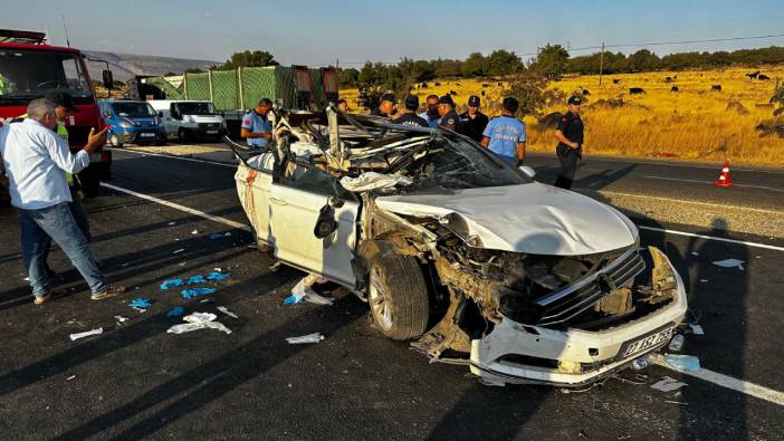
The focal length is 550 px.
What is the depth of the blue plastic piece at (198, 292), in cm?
505.5
